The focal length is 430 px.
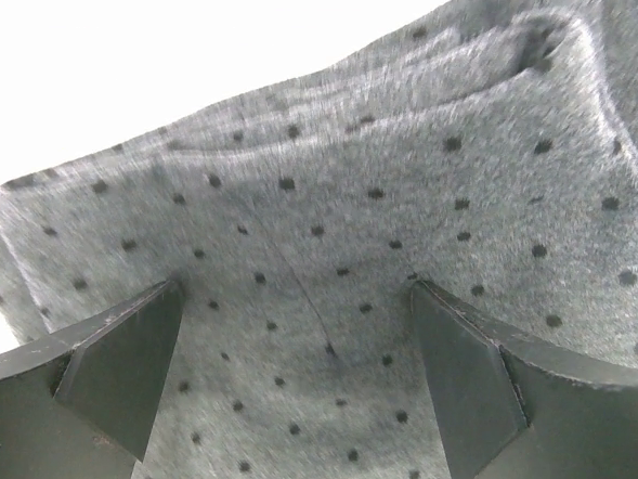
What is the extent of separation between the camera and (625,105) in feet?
0.425

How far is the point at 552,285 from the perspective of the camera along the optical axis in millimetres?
138

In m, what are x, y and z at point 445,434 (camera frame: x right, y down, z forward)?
(0.035, 0.053, 0.116)

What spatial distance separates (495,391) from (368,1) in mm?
126

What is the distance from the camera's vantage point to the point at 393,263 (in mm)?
140

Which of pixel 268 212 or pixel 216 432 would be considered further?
pixel 216 432

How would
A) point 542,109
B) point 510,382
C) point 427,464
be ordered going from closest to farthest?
point 510,382 → point 542,109 → point 427,464

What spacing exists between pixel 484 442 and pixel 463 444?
1.5cm

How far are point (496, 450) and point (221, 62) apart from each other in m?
0.146

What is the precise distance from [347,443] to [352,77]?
12.9cm

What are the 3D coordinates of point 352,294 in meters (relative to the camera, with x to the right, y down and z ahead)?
(0.011, 0.018, 0.143)

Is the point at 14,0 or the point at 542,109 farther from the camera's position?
the point at 14,0

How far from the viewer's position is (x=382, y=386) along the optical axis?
0.490 ft

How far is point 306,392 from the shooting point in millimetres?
153

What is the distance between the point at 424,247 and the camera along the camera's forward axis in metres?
0.138

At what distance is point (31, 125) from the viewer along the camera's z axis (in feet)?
0.569

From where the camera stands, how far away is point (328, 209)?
135 millimetres

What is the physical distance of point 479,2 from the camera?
5.06 inches

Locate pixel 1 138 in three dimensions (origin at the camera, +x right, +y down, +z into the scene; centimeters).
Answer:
(-13.6, -4.4, 17.8)

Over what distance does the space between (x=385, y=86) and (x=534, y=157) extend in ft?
0.165

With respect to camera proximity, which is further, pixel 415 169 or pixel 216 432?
pixel 216 432

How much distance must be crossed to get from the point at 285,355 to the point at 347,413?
0.103 feet

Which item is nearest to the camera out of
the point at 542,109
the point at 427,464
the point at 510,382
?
the point at 510,382
